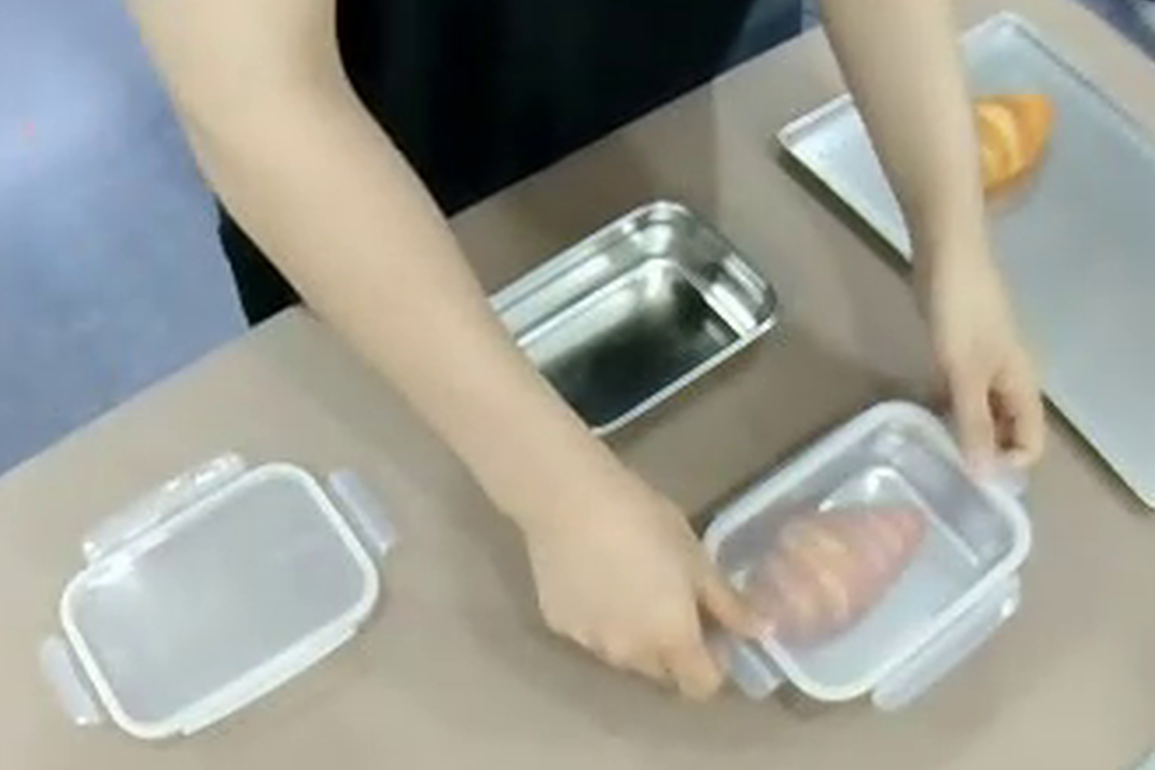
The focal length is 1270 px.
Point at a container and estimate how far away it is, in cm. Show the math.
Location: (236, 575)
Endpoints: (54, 689), (370, 494)
Apparent size = sqrt((370 - 54)**2 + (689 - 494)**2) = 371 px
Physical size ~ 23.6 cm
Distance from the camera = focal length * physical size / apparent size = 1270 * 23.6 / 371 = 80.8 cm
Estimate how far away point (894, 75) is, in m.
0.72
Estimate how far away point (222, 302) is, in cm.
202.2
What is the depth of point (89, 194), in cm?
214.8
